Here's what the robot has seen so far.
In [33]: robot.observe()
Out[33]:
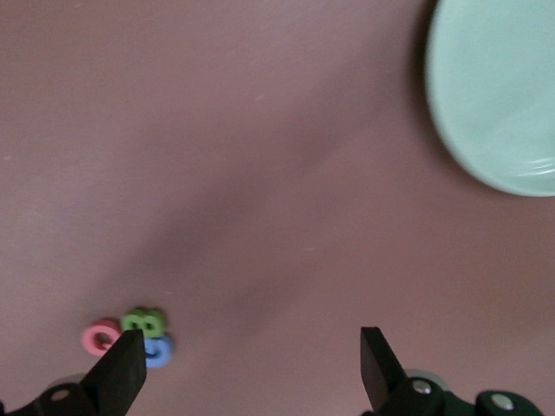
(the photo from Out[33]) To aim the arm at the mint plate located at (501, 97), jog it seventeen centimetres right and twelve centimetres up.
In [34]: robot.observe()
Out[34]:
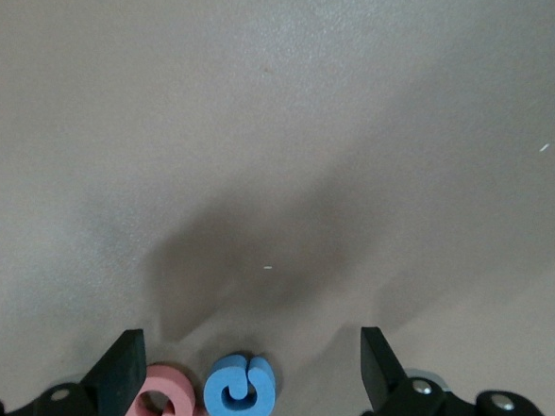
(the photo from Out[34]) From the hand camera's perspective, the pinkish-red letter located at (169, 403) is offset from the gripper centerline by three centimetres down.
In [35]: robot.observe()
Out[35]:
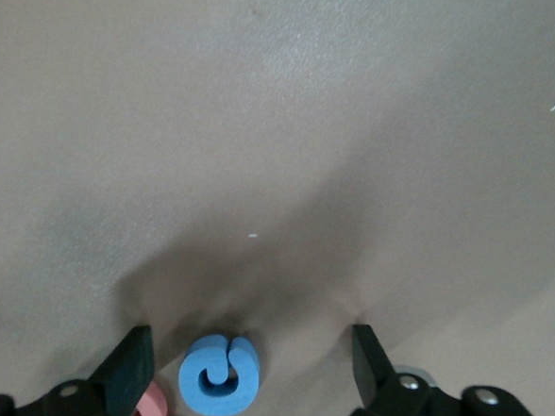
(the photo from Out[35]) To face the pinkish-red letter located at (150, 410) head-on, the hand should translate four centimetres left and two centimetres down.
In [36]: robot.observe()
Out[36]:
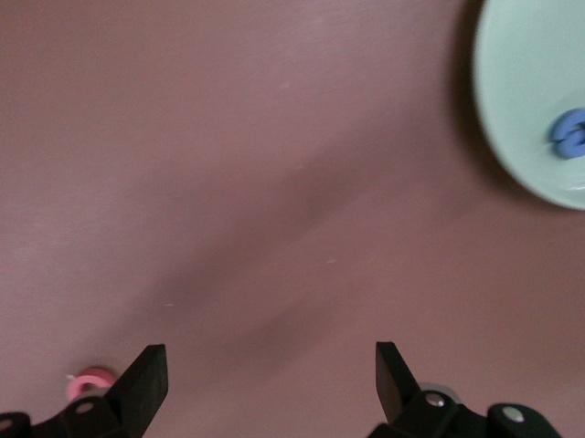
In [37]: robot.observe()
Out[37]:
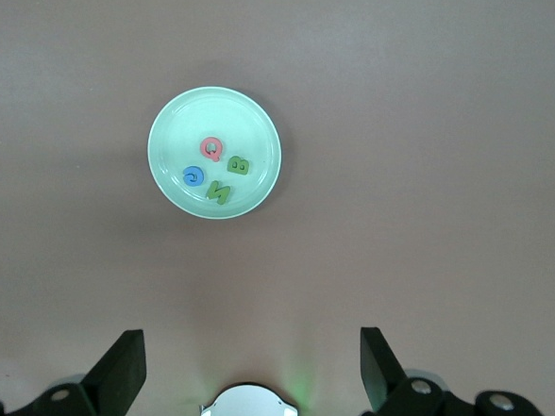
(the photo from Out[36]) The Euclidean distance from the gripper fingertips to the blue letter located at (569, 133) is twenty-four centimetres.
